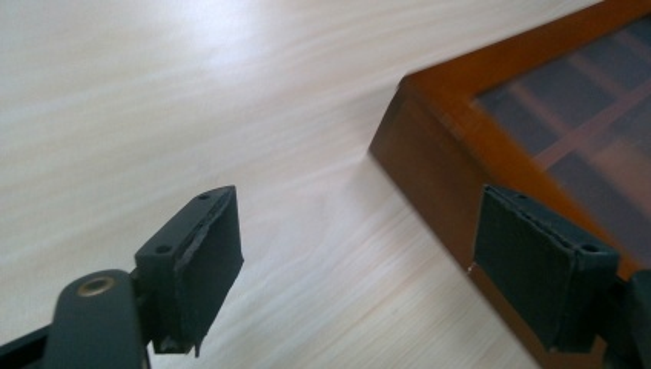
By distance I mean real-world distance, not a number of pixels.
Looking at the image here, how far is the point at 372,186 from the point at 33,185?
0.563 feet

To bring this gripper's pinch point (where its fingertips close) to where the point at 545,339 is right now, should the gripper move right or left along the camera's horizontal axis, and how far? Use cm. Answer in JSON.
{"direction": "right", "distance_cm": 3.8}

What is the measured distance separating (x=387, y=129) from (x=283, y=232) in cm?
7.9

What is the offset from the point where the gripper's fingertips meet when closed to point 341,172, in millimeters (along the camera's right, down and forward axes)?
(0, -14, 82)

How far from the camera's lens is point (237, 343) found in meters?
0.142

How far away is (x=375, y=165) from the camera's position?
0.202 metres

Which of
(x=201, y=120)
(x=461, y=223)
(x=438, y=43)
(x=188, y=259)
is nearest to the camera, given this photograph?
(x=188, y=259)

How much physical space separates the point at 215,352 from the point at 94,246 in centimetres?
7.3

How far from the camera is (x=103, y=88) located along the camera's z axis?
0.637 ft

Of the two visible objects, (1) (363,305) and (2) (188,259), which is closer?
(2) (188,259)

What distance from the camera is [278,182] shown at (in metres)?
0.184

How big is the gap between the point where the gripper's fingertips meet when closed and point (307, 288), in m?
0.064

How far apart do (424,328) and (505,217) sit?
0.096 metres

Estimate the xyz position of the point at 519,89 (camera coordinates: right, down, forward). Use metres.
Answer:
(0.105, -0.051, 0.179)

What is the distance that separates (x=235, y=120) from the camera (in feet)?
0.655

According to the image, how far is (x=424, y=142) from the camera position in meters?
0.164

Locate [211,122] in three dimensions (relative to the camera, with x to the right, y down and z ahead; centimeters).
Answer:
(-6.8, -3.7, 19.6)

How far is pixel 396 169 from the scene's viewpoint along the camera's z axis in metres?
0.189

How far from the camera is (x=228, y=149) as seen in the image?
0.619 feet

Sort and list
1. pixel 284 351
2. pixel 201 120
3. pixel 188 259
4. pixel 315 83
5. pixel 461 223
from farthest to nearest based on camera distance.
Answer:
pixel 315 83 → pixel 201 120 → pixel 461 223 → pixel 284 351 → pixel 188 259

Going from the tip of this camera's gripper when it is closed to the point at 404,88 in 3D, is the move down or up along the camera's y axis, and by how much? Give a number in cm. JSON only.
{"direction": "up", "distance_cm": 5.4}

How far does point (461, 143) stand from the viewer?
14.8cm

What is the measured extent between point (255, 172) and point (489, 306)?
142 mm

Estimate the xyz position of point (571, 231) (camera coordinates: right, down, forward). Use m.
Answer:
(0.052, 0.010, 0.070)

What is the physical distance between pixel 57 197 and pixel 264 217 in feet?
0.324

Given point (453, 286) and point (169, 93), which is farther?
point (169, 93)

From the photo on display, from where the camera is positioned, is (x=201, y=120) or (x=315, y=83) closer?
(x=201, y=120)
